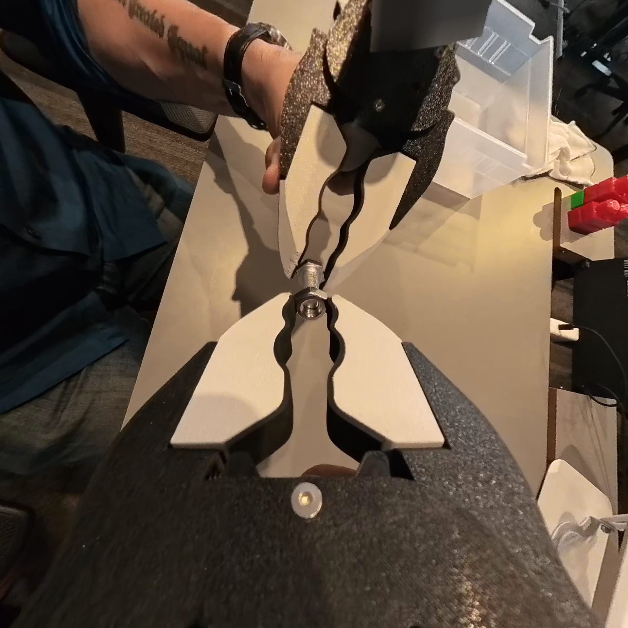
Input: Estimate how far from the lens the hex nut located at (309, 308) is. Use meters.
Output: Approximately 0.138 meters.
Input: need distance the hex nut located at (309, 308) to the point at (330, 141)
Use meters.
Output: That's roughly 0.092 meters.
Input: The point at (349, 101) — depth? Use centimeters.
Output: I'd estimate 14.0 centimeters.
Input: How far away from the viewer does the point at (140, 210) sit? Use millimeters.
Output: Its depth is about 397 millimeters.
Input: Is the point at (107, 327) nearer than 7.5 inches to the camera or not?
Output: nope
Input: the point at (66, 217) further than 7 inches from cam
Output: yep
